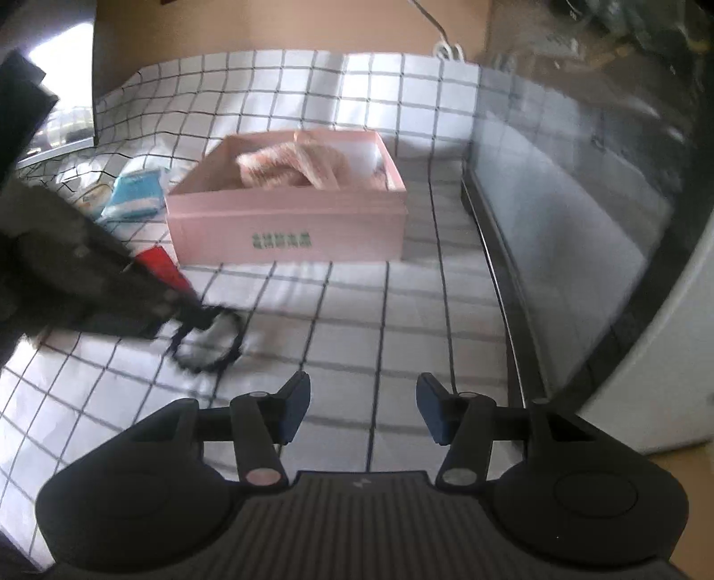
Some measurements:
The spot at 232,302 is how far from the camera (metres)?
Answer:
Approximately 0.262 metres
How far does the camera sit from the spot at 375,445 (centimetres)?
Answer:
Approximately 18.5 centimetres
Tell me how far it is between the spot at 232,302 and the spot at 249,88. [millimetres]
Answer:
Approximately 350 millimetres
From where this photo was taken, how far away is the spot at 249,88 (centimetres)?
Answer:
Approximately 39.9 centimetres
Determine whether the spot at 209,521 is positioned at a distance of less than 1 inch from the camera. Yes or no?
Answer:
No
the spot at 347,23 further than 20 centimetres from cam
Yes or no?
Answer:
Yes
